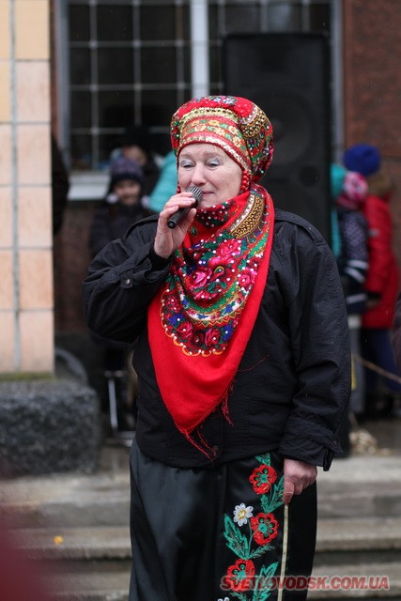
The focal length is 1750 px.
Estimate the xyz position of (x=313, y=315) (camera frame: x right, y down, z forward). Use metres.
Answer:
(0.34, 0.05, 5.28)

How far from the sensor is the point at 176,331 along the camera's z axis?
5.32 metres

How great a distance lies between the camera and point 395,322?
19.8ft

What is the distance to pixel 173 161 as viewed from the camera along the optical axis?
11.5m

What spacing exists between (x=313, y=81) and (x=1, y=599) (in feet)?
26.9

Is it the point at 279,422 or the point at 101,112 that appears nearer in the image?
the point at 279,422

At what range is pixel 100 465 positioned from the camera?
428 inches

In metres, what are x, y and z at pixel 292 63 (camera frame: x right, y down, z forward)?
(0.55, -1.42, 10.46)

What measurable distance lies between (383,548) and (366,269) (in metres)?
4.35

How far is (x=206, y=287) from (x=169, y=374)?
28cm

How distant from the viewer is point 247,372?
5.30 meters

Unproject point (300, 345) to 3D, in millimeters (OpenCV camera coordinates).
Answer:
(306, 136, 5337)

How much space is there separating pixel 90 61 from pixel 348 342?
9818 millimetres

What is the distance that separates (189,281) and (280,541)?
0.85m

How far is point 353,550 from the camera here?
8560 mm

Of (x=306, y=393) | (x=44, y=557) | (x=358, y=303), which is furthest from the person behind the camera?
(x=358, y=303)

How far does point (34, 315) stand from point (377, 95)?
16.2ft

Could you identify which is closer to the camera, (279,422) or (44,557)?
(44,557)

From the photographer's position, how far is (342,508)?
9380 mm

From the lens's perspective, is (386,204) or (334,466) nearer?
(334,466)

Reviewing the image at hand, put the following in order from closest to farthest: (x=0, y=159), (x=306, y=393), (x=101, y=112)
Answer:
(x=306, y=393) → (x=0, y=159) → (x=101, y=112)

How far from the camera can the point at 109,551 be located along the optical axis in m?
8.41

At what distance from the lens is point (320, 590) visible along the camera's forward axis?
26.3ft
